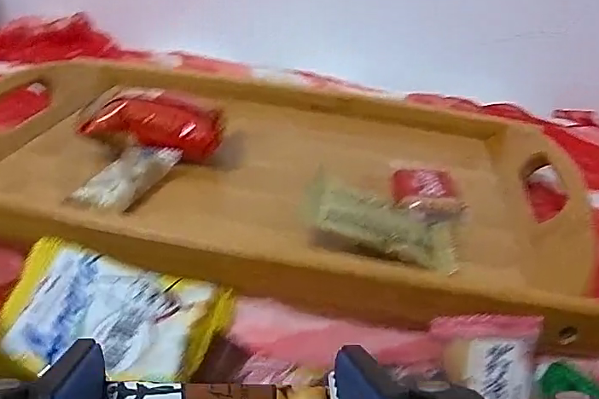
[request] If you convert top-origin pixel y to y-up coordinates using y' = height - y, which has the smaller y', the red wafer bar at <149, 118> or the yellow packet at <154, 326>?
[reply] The yellow packet
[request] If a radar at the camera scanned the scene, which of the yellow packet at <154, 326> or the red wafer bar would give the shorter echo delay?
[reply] The yellow packet
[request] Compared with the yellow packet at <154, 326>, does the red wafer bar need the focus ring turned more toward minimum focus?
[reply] No
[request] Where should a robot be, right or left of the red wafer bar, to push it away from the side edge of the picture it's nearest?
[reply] Left
